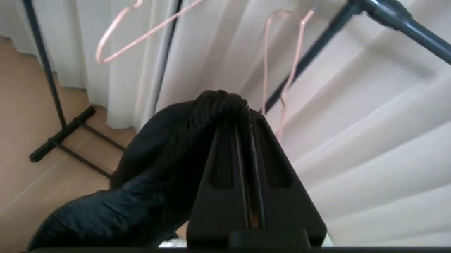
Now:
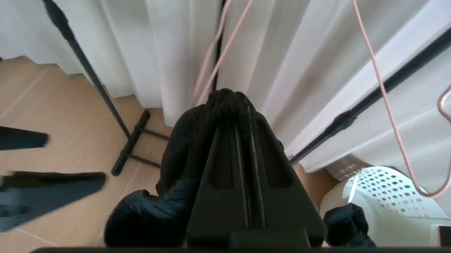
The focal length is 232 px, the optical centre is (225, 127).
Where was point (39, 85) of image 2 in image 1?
out of view
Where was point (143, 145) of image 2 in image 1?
[76, 139]
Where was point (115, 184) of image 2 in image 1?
[31, 170]
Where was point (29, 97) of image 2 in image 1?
out of view
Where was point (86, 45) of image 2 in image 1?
[46, 24]
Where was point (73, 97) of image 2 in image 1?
[16, 74]
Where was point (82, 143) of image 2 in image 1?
[7, 121]
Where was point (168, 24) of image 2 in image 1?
[127, 23]
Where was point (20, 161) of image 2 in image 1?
out of view
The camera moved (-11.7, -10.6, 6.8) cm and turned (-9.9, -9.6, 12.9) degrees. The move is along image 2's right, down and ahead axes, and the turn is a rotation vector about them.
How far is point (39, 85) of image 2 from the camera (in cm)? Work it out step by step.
Match in image 1: out of view, so can't triangulate
Estimated depth: about 135.5 cm
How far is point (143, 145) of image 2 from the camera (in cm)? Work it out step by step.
Match in image 1: (76, 139)
Lens distortion: small
Corrected for the turn = (76, 139) rotated by (9.9, 9.6, -12.9) degrees = (128, 126)
Disparity in y = 126 - 145 = -19 px
Pixels from centre = 126 - 127 = -1 px
Depth = (focal length * move down - pixels from centre * move ahead) / disparity = (232 * (-10.6) - (-1) * 6.8) / (-19) = (-2459.2 - (-6.8)) / (-19) = -2452.4 / (-19) = 129.1 cm
